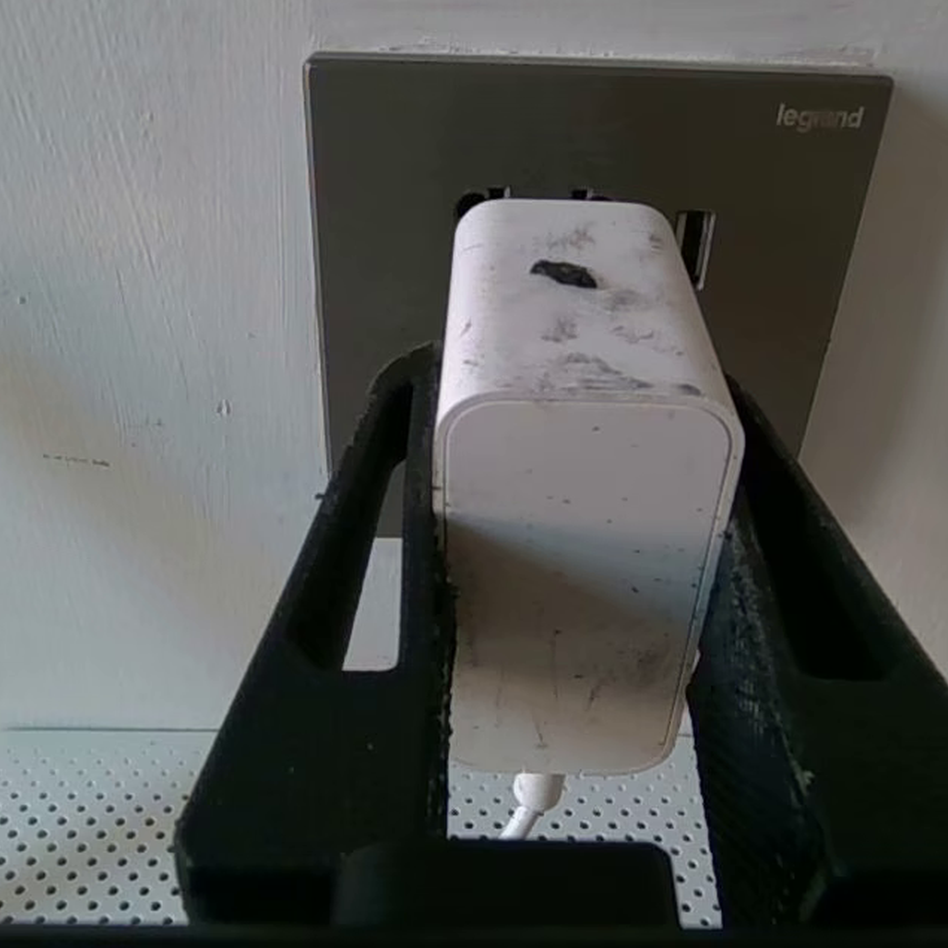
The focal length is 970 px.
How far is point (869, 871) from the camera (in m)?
0.065
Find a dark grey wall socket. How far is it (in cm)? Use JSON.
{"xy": [728, 145], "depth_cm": 15.0}
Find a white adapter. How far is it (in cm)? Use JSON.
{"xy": [588, 435], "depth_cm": 9.3}
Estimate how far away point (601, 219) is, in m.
0.122
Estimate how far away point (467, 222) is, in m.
0.125
